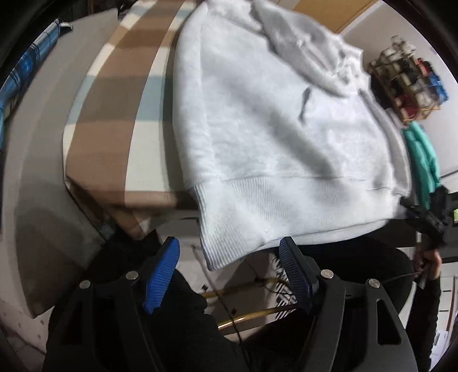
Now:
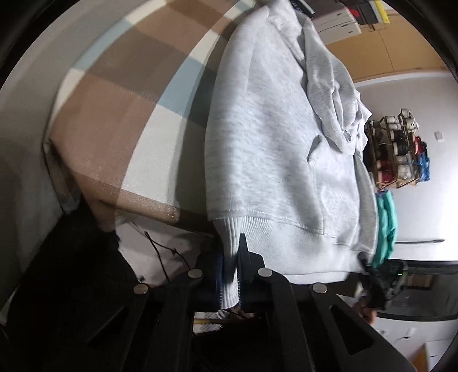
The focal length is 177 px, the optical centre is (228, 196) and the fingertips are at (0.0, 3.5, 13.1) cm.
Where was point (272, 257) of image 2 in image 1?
[289, 215]
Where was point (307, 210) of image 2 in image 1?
[311, 157]
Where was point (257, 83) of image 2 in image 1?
[211, 65]
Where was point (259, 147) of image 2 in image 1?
[234, 116]
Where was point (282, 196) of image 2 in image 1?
[279, 152]
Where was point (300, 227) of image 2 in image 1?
[312, 176]
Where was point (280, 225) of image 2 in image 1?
[285, 180]
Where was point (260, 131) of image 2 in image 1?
[231, 103]
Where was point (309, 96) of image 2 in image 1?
[283, 56]
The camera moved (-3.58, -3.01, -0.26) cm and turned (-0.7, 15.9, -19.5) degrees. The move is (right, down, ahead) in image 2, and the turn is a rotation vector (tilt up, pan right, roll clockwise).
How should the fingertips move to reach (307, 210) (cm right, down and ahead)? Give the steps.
Same point in image 1: (311, 157)
Lens distortion: noticeable, but triangulation still works here
With the camera's turn undone = (311, 157) rotated by (0.7, -15.9, 19.5) degrees = (265, 178)
Shift in x = 265 - 307 = -42 px
Pixels from centre = 265 - 228 = 37 px
Depth = (focal length * move right - pixels from centre * move ahead) / shift = (177 * (-3.58) - 37 * (-0.26)) / (-42) = (-633.66 - (-9.62)) / (-42) = -624.04 / (-42) = 14.9 cm
Right of the camera ~ 7.1 cm
Down from the camera ~ 1.3 cm
From the fingertips = (right, down, depth) - fingertips = (7.1, 1.3, 14.9) - (0.0, 3.5, 13.1) = (7.1, -2.2, 1.8) cm
Between the fingers? no
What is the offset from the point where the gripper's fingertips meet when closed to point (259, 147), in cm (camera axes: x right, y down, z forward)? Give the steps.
Same point in image 1: (234, 116)
Lens distortion: small
With the camera's turn undone = (234, 116) rotated by (0.7, -15.9, 19.5) degrees = (213, 111)
Shift in x = 213 - 259 = -46 px
Pixels from centre = 213 - 228 = -15 px
Depth = (focal length * move right - pixels from centre * move ahead) / shift = (177 * (-3.58) - (-15) * (-0.26)) / (-46) = (-633.66 - 3.9) / (-46) = -637.56 / (-46) = 13.9 cm
Right of the camera ~ 2.5 cm
Down from the camera ~ -4.0 cm
From the fingertips = (right, down, depth) - fingertips = (2.5, -4.0, 13.9) - (0.0, 3.5, 13.1) = (2.5, -7.5, 0.8) cm
Between the fingers? no
